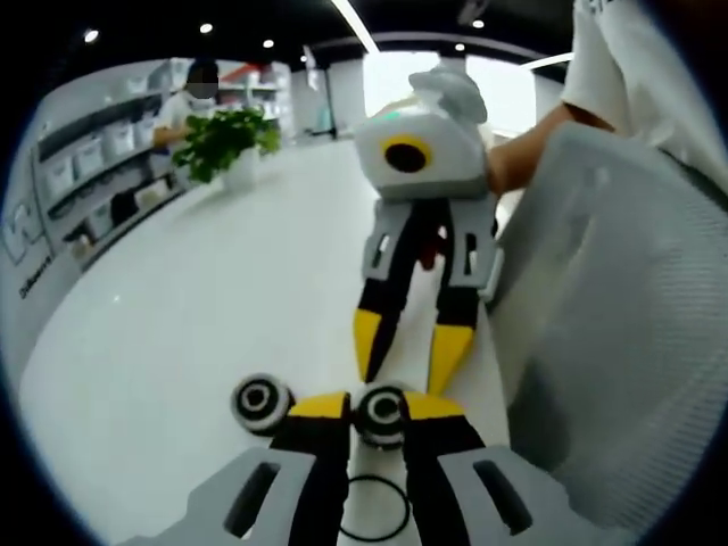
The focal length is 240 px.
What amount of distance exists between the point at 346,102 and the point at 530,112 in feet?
12.867

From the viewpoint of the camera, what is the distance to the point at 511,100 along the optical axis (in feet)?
10.898

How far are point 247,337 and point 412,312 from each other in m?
0.148

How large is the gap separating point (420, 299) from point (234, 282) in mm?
213

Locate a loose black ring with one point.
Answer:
(375,479)

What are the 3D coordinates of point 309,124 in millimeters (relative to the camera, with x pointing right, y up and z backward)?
(-1221, 3134, -4097)

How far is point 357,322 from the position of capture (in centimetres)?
15.5

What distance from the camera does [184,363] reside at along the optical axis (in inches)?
6.50

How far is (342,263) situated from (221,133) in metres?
0.596

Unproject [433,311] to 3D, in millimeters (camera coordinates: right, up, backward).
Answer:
(55, -28, -204)

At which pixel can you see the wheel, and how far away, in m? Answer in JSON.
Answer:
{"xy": [383, 415], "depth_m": 0.118}

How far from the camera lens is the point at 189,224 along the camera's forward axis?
48.1cm

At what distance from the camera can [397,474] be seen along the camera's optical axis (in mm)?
102

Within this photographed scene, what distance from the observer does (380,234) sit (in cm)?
16.7

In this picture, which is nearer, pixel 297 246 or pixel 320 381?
pixel 320 381

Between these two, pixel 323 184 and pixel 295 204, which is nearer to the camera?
pixel 295 204

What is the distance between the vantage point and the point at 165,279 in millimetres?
285

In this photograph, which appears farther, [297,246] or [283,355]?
[297,246]

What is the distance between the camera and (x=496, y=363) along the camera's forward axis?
155 mm
